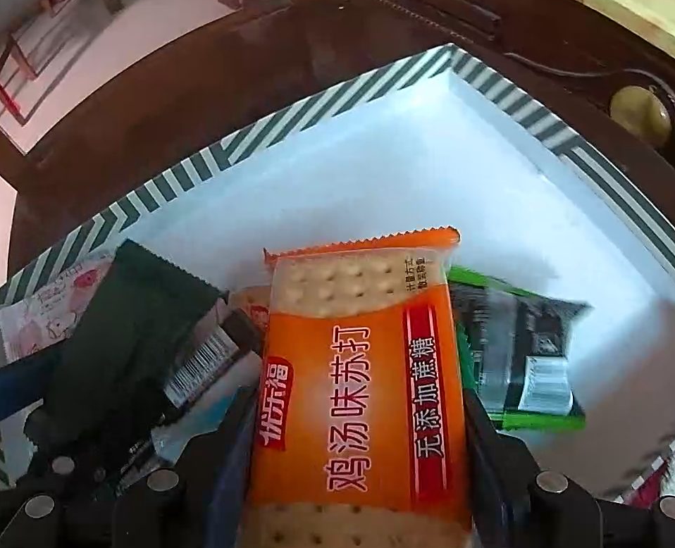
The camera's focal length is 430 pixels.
Query: Work out how far the spot at pixel [39, 127] is from the camera's viewpoint. No need to be exact.
Result: 1109 millimeters.
Query: Looking at this photo, what's the depth of the spot at pixel [135, 220]? No need to be exact.
Result: 212 millimeters.
Query: I'm trying to figure out if the orange cracker pack at pixel [361, 421] or the spot at pixel [393, 145] is closer to the camera. Which?
Result: The orange cracker pack at pixel [361, 421].
